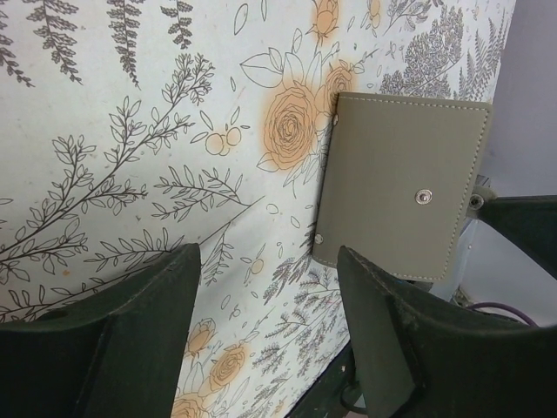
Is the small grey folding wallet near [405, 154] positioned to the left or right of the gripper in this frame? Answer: right
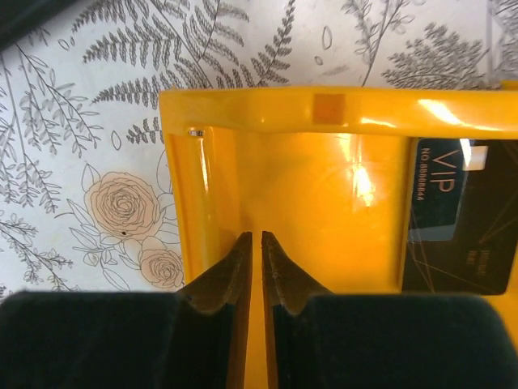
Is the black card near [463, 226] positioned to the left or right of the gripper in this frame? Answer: right
